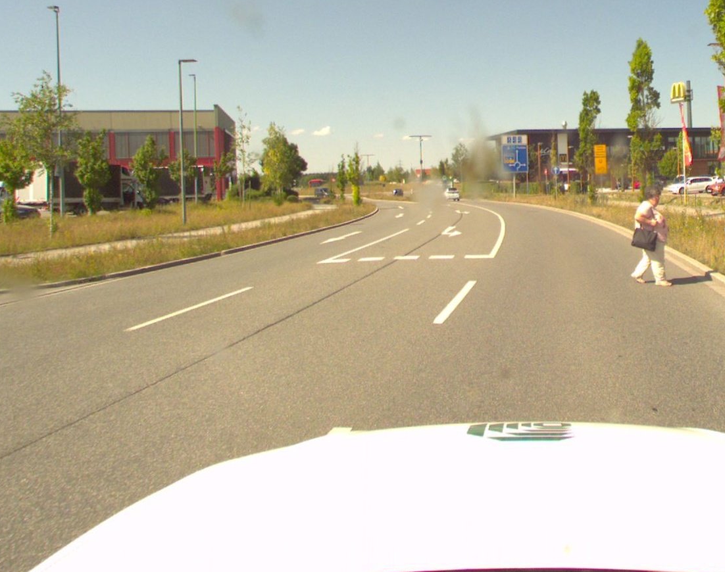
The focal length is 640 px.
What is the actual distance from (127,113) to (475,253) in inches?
3158

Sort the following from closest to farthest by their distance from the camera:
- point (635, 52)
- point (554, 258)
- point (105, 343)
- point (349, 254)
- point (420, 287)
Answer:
1. point (105, 343)
2. point (420, 287)
3. point (554, 258)
4. point (349, 254)
5. point (635, 52)

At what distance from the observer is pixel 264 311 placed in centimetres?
875

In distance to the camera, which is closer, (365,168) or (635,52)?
(635,52)

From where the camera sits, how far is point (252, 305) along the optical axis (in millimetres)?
9188

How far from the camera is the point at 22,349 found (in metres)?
7.90

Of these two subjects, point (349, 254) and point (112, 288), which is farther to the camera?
point (349, 254)

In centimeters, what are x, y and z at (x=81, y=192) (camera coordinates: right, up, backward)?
(-1404, 508, -3715)

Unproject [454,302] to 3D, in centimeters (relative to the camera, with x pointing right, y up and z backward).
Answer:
(124, -21, -838)

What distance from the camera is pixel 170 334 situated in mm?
7703

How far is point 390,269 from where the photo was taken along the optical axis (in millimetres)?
11869

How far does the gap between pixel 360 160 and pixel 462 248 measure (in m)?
38.9

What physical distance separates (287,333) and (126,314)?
10.6ft

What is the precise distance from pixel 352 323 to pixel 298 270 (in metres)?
5.71

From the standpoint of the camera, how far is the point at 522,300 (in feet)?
27.0

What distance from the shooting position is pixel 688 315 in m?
6.69

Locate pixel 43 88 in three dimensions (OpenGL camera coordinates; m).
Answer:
(-10.16, 6.60, -23.28)

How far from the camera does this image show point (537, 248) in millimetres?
14390

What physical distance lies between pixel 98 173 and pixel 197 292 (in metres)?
28.7

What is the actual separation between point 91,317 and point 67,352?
2.16 meters

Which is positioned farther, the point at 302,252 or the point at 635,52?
the point at 635,52

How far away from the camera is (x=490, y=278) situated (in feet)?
33.5

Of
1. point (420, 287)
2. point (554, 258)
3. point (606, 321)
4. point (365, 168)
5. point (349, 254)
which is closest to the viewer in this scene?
point (606, 321)
